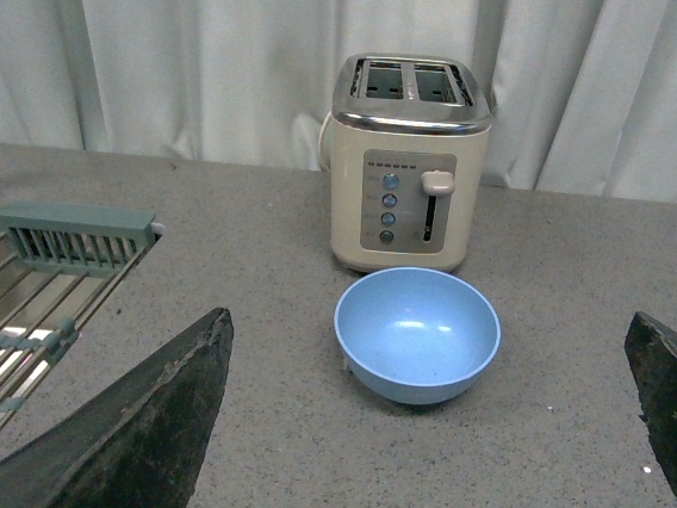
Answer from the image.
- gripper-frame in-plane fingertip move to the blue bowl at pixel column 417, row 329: Right 2.5 cm, down 23.1 cm.
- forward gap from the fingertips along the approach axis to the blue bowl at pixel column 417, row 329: 26.6 cm.
